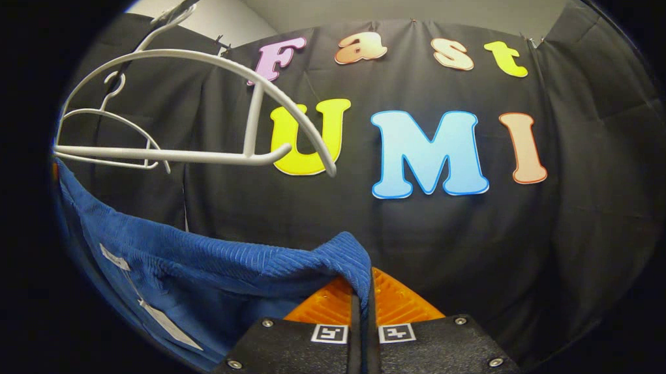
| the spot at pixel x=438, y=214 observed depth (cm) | 56 |
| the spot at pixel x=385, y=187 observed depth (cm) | 62 |
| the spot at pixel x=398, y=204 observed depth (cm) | 60 |
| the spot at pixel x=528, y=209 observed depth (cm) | 47 |
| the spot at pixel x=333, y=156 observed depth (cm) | 69 |
